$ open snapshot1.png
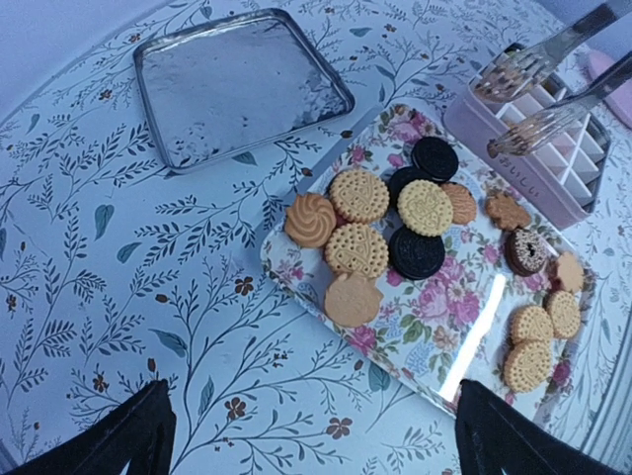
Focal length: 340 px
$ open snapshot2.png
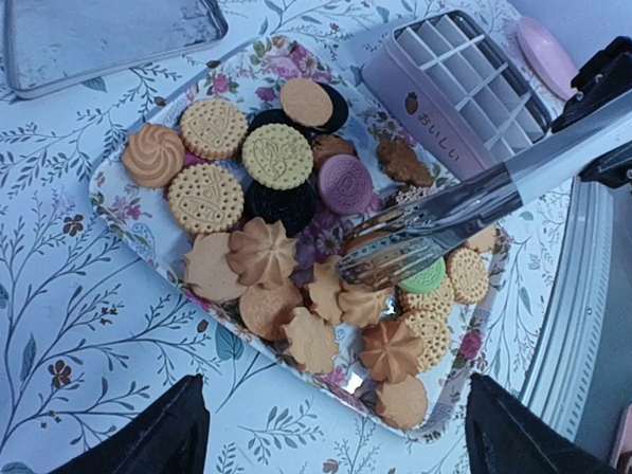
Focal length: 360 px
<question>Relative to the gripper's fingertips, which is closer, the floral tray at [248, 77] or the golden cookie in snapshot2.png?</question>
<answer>the golden cookie</answer>
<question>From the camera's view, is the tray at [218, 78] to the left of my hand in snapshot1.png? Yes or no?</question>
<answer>yes</answer>
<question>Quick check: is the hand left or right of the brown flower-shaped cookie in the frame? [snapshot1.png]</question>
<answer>left</answer>
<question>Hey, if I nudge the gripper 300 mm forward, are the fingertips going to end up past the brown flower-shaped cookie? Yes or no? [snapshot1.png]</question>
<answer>yes</answer>
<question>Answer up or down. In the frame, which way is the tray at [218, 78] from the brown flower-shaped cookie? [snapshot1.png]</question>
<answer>up</answer>
